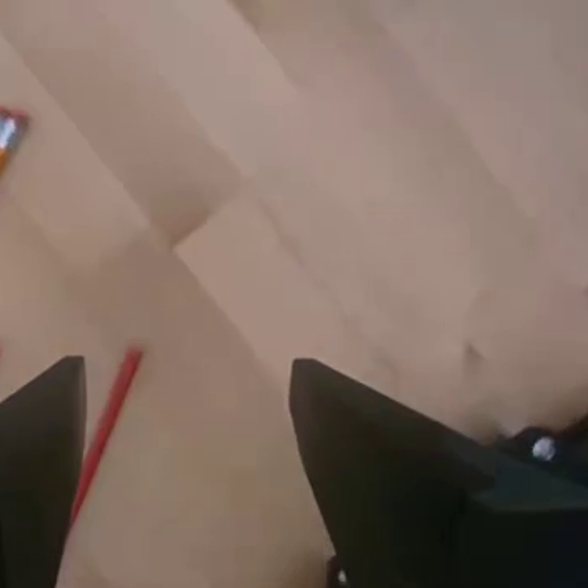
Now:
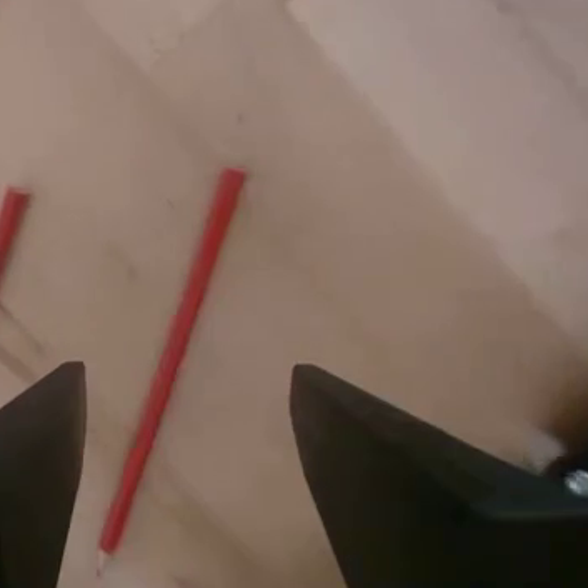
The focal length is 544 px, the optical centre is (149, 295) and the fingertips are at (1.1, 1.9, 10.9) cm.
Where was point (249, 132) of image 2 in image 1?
[146, 324]
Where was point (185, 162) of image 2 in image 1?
[104, 339]
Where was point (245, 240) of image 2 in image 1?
[141, 393]
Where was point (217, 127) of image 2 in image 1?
[125, 319]
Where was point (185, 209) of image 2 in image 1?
[103, 368]
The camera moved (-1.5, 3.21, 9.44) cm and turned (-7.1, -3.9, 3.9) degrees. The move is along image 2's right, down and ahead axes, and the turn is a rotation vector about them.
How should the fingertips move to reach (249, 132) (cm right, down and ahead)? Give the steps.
Same point in image 1: (146, 324)
Lens distortion: small
Without the rotation = (146, 324) rotated by (7.1, 3.9, -3.9) degrees = (183, 255)
Shift in y = 255 - 132 = 123 px
Pixels from centre = 255 - 295 = -40 px
Depth = (focal length · move down - pixels from centre · move ahead) / shift = (544 · 3.21 - (-40) · 9.44) / 123 = (1746.24 - (-377.6)) / 123 = 2123.84 / 123 = 17.3 cm
Right of the camera = (x - centre x) · depth / focal length = (249 - 149) · 17.3 / 544 = 3.2 cm
Down from the camera = (y - centre y) · depth / focal length = (132 - 295) · 17.3 / 544 = -5.2 cm
From the fingertips = (right, down, depth) - fingertips = (3.2, -5.2, 17.3) - (1.1, 1.9, 10.9) = (2.1, -7.1, 6.4) cm
Between the fingers? no
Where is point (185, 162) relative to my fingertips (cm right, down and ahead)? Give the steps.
Same point in image 1: (104, 339)
Lens distortion: small
Without the rotation = (104, 339) rotated by (7.1, 3.9, -3.9) degrees = (142, 273)
Shift in y = 273 - 162 = 111 px
Pixels from centre = 273 - 295 = -22 px
Depth = (focal length · move down - pixels from centre · move ahead) / shift = (544 · 3.21 - (-22) · 9.44) / 111 = (1746.24 - (-207.68)) / 111 = 1953.92 / 111 = 17.6 cm
Right of the camera = (x - centre x) · depth / focal length = (185 - 149) · 17.6 / 544 = 1.2 cm
Down from the camera = (y - centre y) · depth / focal length = (162 - 295) · 17.6 / 544 = -4.3 cm
From the fingertips = (right, down, depth) - fingertips = (1.2, -4.3, 17.6) - (1.1, 1.9, 10.9) = (0.1, -6.2, 6.7) cm
Between the fingers? no
